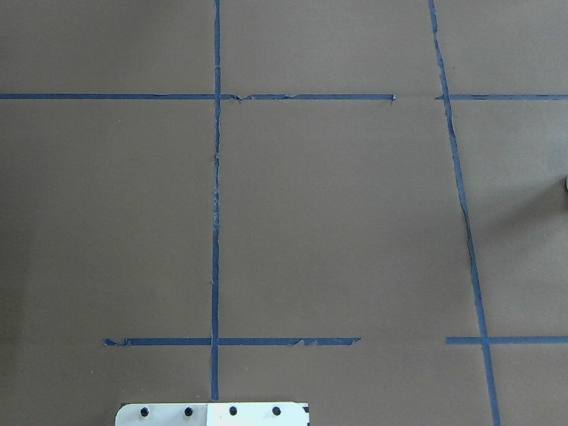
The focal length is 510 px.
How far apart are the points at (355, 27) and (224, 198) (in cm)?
40.8
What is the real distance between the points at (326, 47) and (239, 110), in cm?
20.5
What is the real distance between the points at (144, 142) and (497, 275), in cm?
59.9
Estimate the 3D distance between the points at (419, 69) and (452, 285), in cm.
38.1
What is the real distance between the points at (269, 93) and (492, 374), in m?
0.550
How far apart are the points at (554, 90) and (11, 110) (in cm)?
95.1
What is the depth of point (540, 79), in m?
0.916
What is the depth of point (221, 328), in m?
0.765
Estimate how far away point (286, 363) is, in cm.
74.6
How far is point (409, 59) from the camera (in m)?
0.930
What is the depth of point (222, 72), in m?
0.919
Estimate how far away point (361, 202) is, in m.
0.831
